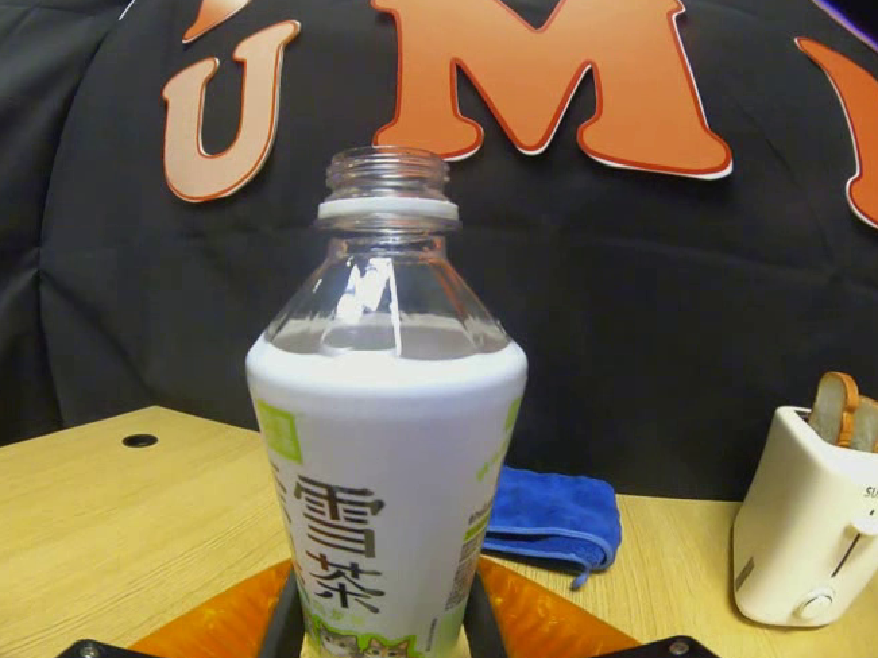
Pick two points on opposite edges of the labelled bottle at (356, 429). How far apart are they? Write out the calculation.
Real span ≈ 4.9 cm
Edges: (253, 406), (501, 463)
Apparent span = sqrt((501 - 253)^2 + (463 - 406)^2) = 254 px
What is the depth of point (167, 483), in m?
0.39
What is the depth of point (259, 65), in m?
0.41
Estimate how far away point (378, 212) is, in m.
0.08
